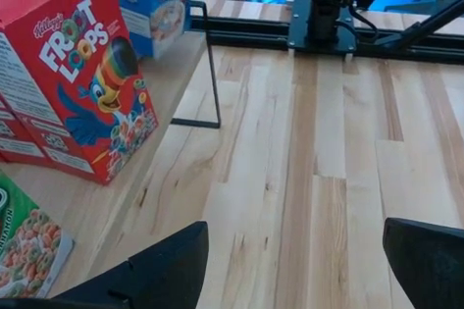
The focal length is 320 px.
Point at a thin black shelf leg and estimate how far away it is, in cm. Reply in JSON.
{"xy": [182, 123], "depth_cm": 49.1}
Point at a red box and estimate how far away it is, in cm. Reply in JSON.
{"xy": [48, 47], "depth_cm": 15.8}
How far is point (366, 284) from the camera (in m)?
0.342
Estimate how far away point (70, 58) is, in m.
0.172
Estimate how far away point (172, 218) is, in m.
0.389
